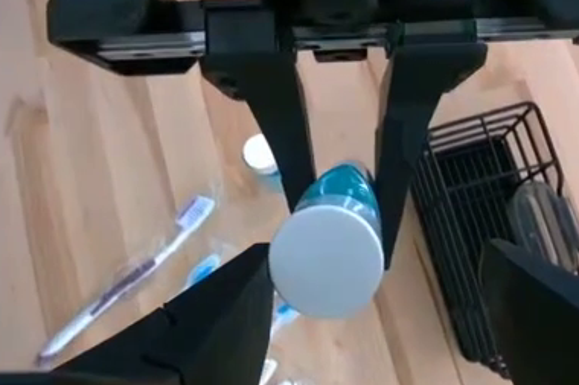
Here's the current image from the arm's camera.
Q: Which one is farther, camera-wise: the toothbrush @ (192, 216) or the white cap @ (328, 250)?
A: the toothbrush
Q: Determine whether the white cap @ (328, 250) is narrower than 0.9 cm. Reply YES or NO.
A: NO
Q: What's the spatial distance between the white cap @ (328, 250) and the toothbrush @ (192, 216)? Roughly is fine.
A: approx. 32 cm
